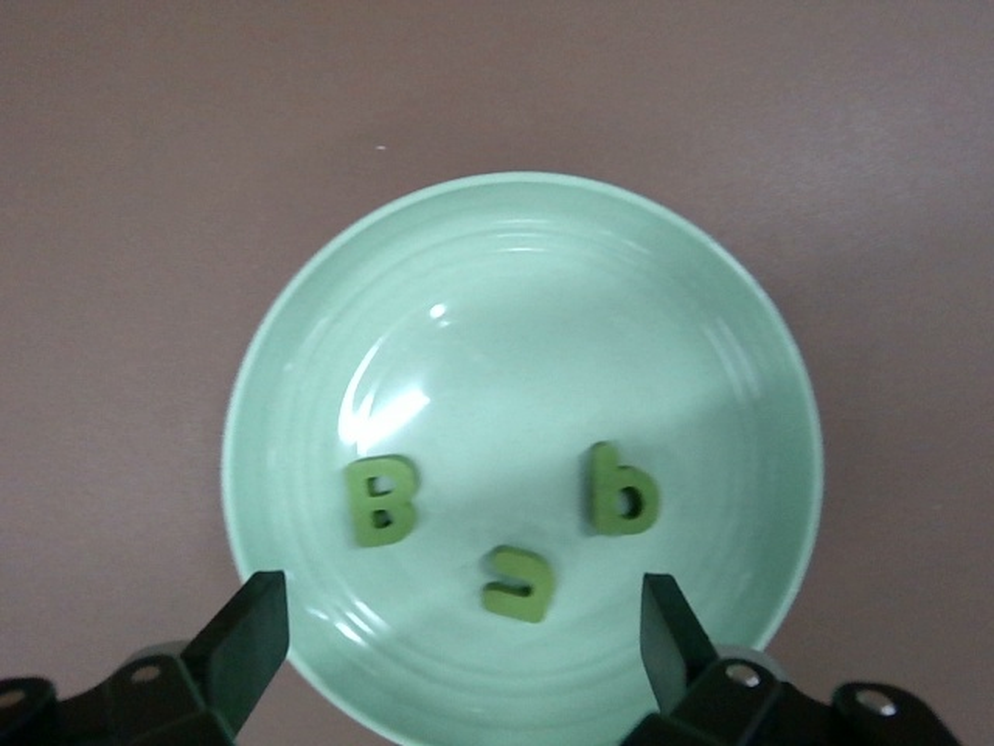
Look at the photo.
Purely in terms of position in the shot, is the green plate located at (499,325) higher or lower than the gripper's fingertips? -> Higher
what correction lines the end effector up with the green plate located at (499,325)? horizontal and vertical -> Right by 9 mm, then up by 77 mm
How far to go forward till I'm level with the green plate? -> 63 mm
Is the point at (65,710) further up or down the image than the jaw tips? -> Down
